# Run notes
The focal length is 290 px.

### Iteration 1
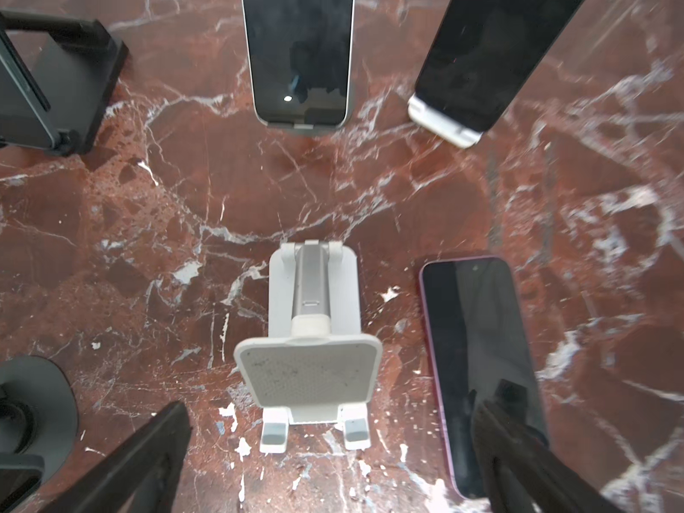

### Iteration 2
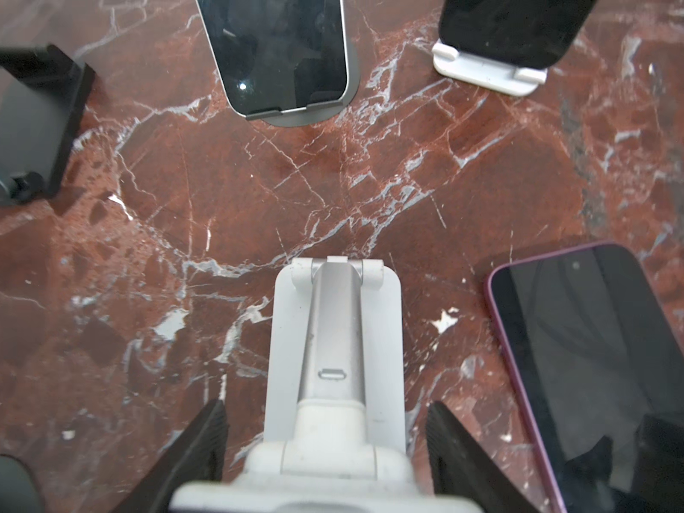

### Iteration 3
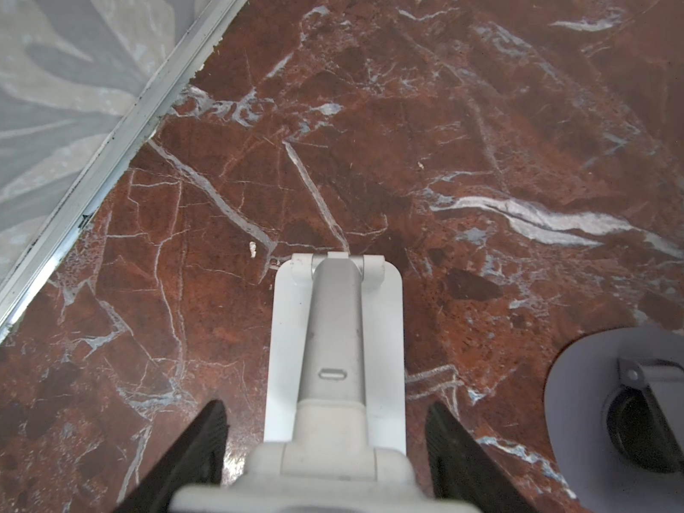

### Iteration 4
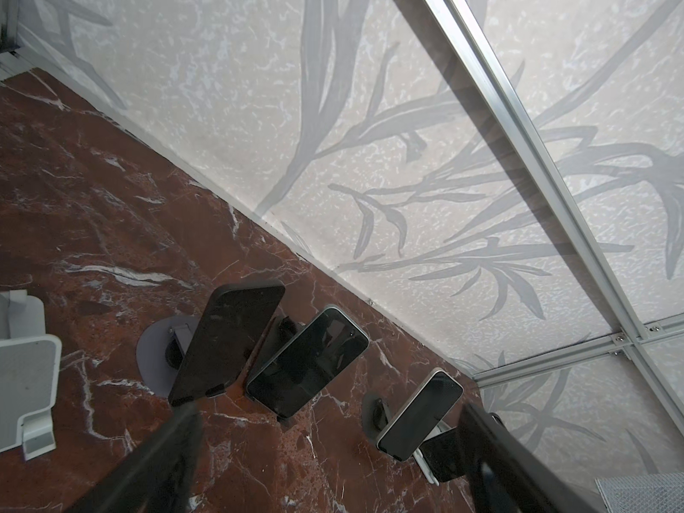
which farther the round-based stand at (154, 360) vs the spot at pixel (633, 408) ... the spot at pixel (633, 408)
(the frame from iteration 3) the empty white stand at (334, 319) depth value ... 111 mm
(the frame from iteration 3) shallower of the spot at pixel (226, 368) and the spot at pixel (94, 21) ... the spot at pixel (226, 368)
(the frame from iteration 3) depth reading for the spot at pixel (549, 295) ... 152 mm
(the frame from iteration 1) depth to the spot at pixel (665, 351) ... 227 mm
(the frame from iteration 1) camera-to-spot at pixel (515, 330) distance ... 215 mm
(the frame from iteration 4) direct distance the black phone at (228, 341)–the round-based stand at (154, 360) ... 106 mm
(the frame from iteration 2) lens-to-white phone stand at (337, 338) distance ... 104 mm
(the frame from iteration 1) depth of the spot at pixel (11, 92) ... 186 mm
